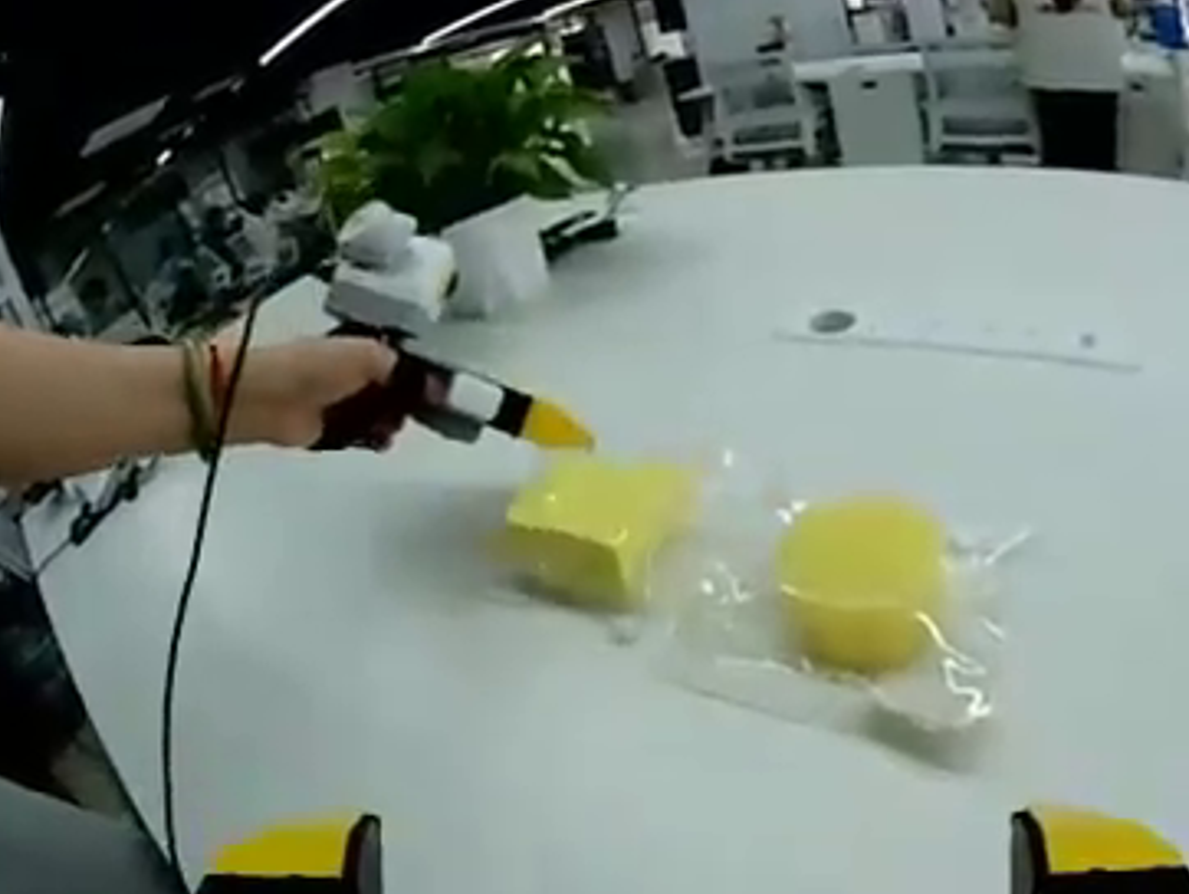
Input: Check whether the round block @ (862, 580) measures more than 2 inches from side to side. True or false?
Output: true
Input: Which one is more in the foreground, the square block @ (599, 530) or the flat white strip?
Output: the square block
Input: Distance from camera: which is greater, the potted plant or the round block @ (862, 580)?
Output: the potted plant
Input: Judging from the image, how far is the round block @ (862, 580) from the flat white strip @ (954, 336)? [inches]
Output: 12 inches
